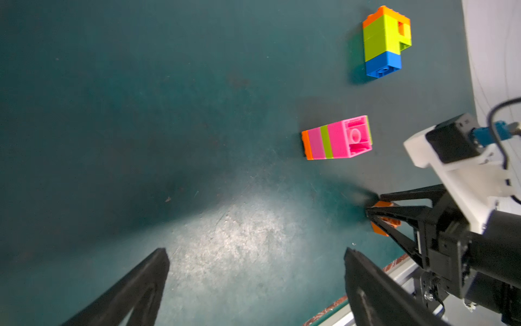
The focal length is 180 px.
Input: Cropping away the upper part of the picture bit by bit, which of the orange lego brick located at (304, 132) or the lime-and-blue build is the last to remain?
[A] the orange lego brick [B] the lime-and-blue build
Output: A
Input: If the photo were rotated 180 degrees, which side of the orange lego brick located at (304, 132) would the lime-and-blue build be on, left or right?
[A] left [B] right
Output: A
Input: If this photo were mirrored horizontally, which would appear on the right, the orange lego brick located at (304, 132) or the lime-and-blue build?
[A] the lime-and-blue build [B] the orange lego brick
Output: B
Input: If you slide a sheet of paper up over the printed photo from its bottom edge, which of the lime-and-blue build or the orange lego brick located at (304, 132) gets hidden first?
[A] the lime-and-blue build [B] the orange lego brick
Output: B
